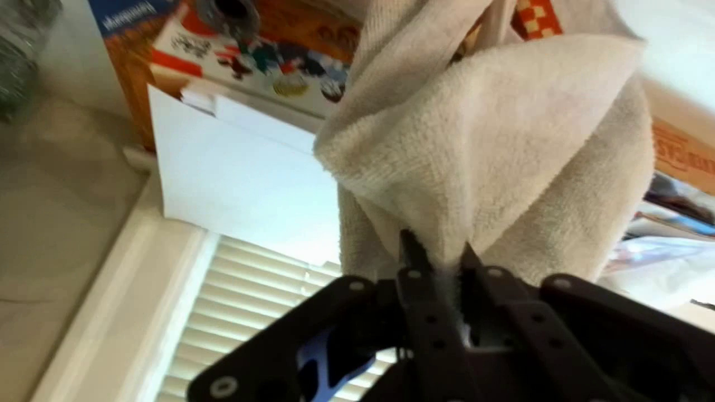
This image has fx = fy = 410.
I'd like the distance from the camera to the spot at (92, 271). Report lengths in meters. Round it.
0.50 meters

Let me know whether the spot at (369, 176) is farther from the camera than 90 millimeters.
Yes

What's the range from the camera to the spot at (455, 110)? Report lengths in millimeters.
136 millimeters

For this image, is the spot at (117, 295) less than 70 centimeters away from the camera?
Yes

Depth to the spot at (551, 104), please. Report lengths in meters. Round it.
0.15 meters

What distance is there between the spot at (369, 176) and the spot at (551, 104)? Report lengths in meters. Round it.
0.07 meters

